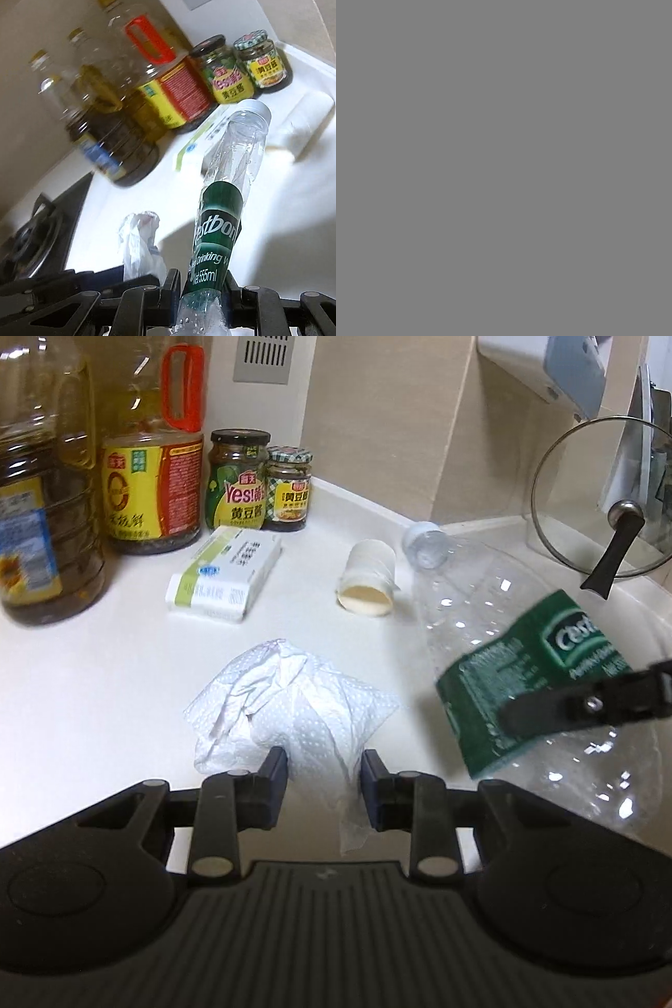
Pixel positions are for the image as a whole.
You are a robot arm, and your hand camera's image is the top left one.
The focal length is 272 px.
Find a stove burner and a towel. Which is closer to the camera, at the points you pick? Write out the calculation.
Stove burner: pixel (29, 243), depth ≈ 49.5 cm
Towel: pixel (140, 243), depth ≈ 23.1 cm
Comparison: 23.1 < 49.5
Closer to the camera: towel
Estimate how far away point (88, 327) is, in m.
0.072
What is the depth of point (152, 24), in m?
0.352
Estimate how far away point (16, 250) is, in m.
0.523
